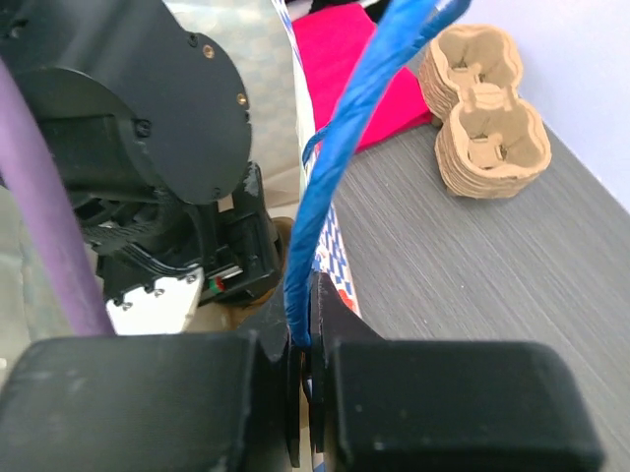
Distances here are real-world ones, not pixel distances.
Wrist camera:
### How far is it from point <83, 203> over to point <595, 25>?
approx. 0.556 metres

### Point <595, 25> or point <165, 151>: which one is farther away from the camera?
point <595, 25>

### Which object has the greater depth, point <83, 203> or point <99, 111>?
point <83, 203>

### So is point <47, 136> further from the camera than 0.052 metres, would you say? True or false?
true

